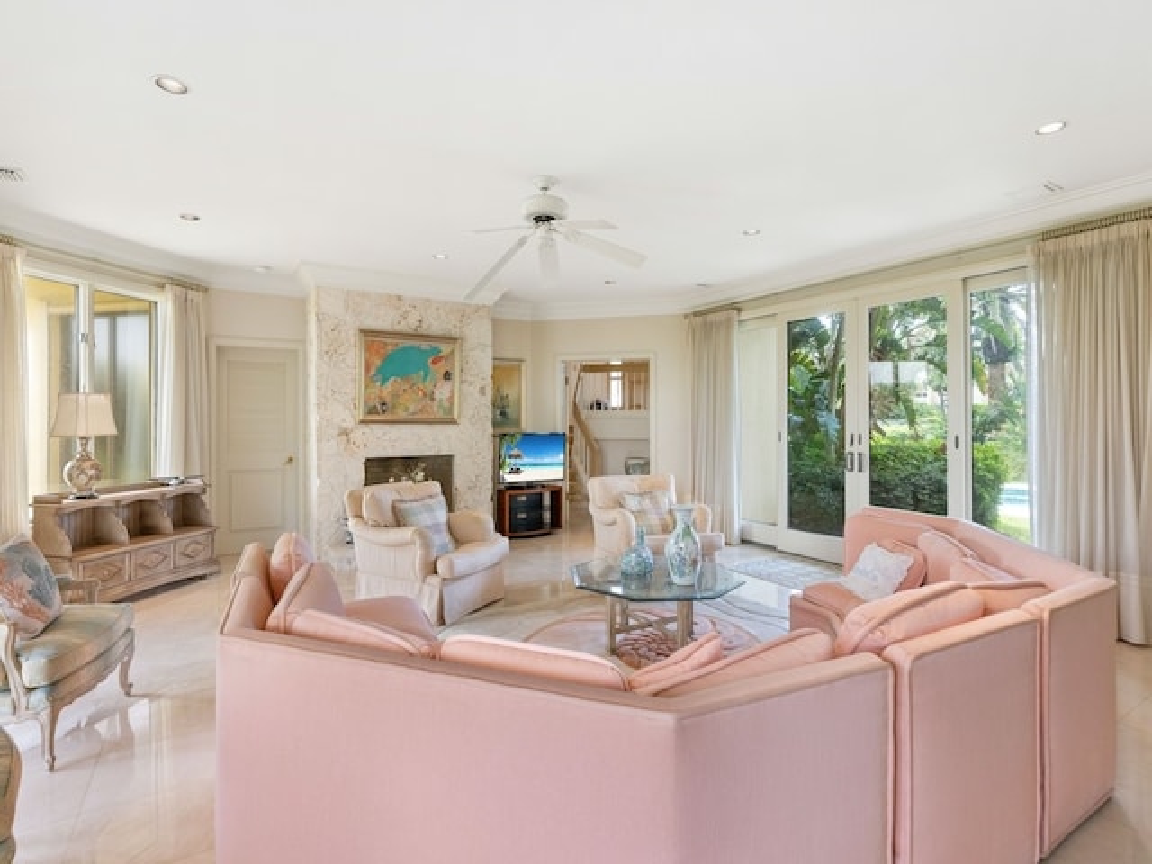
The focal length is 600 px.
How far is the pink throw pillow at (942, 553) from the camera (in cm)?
278.7
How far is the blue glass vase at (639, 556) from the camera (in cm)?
344.7
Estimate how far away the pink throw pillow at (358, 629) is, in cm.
157.4
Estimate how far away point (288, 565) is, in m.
2.22
